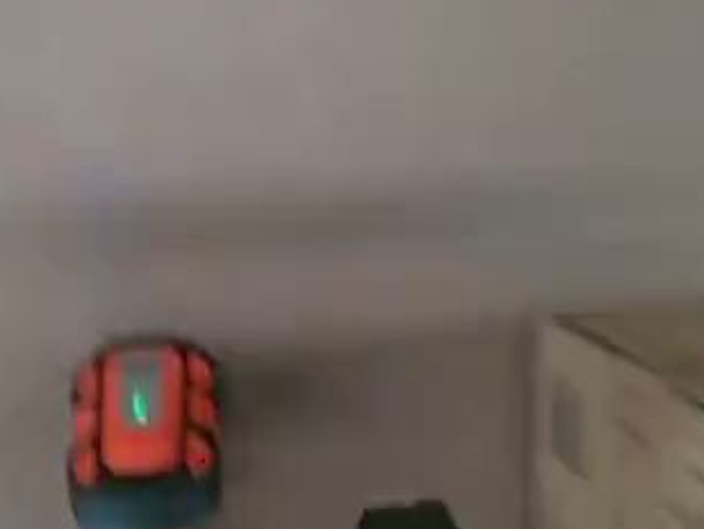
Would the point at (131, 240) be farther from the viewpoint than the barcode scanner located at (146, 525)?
yes
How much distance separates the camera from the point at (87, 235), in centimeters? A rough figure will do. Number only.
44
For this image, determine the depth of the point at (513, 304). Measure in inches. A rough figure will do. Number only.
19
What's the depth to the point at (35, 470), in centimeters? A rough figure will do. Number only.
45
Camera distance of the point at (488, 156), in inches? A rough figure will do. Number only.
18
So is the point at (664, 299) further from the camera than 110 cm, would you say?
no
